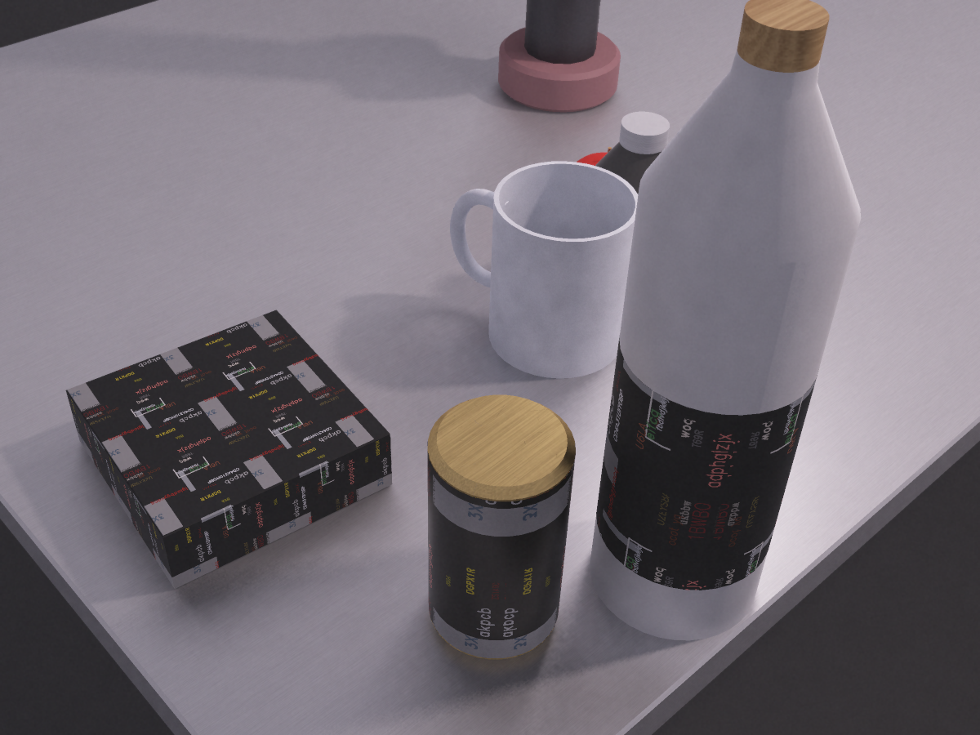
Tell me the depth offset from the box at pixel x=229, y=443 to point x=590, y=143.
329 millimetres.
What depth does the camera see the can at pixel x=497, y=523 at?
511 millimetres.
For this image, determine the depth of the mug at pixel x=552, y=277.
690 millimetres.
What is the depth value of the bottle at pixel x=723, y=334?
465 millimetres.
whats closer to the camera point x=529, y=345 or point x=826, y=65
Point x=529, y=345.
How much distance separates the camera from point x=342, y=396?
661 millimetres.
